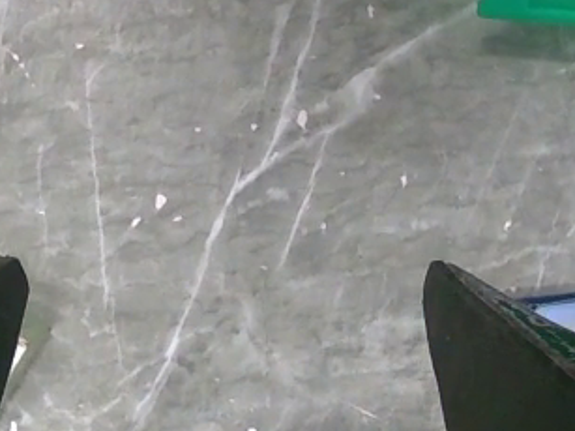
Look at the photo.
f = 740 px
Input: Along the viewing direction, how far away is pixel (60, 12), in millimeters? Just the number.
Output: 294
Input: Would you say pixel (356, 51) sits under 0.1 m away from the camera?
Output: nope
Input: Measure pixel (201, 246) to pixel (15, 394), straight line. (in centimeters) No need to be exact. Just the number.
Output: 10
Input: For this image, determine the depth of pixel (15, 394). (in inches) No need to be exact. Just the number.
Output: 12
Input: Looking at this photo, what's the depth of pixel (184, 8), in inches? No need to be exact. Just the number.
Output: 12
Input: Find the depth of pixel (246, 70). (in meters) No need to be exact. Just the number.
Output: 0.30
